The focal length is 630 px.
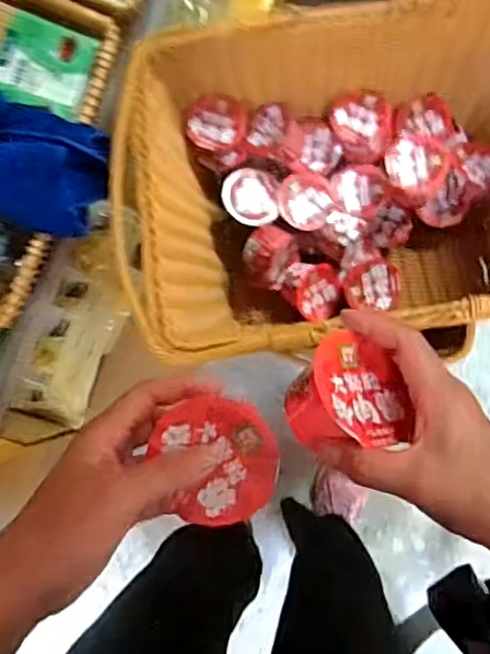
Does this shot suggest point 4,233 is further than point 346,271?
No

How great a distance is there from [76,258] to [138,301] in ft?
0.876

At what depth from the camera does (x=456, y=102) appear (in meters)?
0.770

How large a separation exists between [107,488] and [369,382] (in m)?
0.154

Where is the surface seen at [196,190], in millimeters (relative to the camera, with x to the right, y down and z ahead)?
(-57, -162, 749)

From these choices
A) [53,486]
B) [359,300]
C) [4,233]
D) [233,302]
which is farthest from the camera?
[233,302]

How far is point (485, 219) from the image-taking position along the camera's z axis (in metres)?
0.789

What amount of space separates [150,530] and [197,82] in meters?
0.888

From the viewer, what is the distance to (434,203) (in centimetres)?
77.8

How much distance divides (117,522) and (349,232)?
0.510m

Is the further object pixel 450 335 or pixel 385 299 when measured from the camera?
pixel 450 335

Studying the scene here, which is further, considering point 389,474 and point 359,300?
point 359,300

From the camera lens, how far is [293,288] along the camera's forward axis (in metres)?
0.772

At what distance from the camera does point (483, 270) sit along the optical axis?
0.804m

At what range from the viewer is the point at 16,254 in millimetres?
644

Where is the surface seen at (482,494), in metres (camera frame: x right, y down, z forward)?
(0.118, 0.083, 0.312)

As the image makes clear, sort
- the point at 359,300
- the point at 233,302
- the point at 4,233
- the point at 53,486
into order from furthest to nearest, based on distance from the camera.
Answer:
the point at 233,302
the point at 359,300
the point at 4,233
the point at 53,486

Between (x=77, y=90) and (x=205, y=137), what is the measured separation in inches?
5.95

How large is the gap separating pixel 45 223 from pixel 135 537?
79.8 cm

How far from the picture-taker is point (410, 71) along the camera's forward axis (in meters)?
0.755

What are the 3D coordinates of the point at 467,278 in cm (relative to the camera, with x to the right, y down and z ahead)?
(29.2, -6.4, 81.7)

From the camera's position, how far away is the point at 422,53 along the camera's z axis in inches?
28.79

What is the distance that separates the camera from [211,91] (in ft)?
2.412
